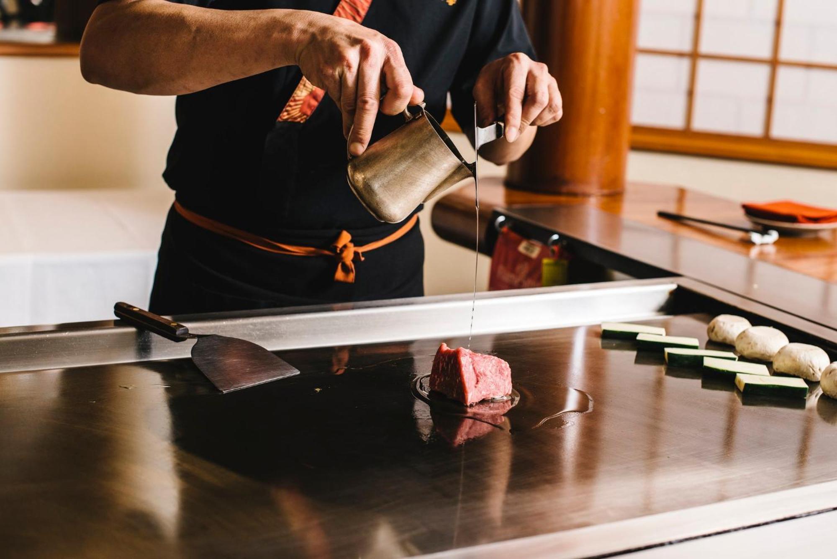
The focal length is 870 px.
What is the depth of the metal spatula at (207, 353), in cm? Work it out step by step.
Endpoints: (115, 315), (299, 373)
Physical size ≈ 24.7 cm
Size in pixels = sqrt((299 - 115)^2 + (373 - 315)^2) = 193 px
Depth = focal length * physical size / size in pixels = 870 * 24.7 / 193 = 111.3 cm
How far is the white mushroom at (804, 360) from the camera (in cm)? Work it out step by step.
Endpoints: (775, 354), (827, 366)
Physical size ≈ 7.2 cm
Size in pixels = sqrt((827 - 775)^2 + (366 - 354)^2) = 53 px
Depth = focal length * physical size / size in pixels = 870 * 7.2 / 53 = 118.2 cm
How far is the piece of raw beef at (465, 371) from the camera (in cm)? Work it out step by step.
Endpoints: (431, 367), (512, 389)
Physical size ≈ 10.2 cm
Size in pixels = sqrt((512 - 431)^2 + (389 - 367)^2) = 84 px
Depth = focal length * physical size / size in pixels = 870 * 10.2 / 84 = 105.6 cm
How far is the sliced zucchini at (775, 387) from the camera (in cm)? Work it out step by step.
Endpoints: (734, 382), (808, 387)
Physical size ≈ 9.5 cm
Size in pixels = sqrt((808 - 734)^2 + (387 - 382)^2) = 74 px
Depth = focal length * physical size / size in pixels = 870 * 9.5 / 74 = 111.7 cm
